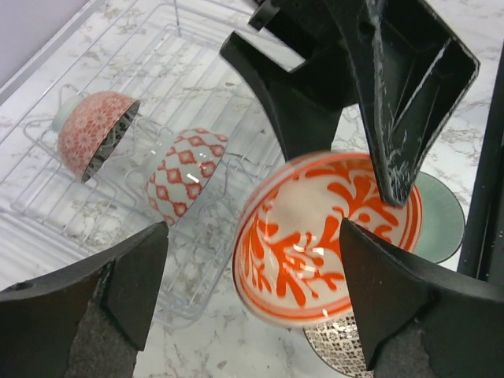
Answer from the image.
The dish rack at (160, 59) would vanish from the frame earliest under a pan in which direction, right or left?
right
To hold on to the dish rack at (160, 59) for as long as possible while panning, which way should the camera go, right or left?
left
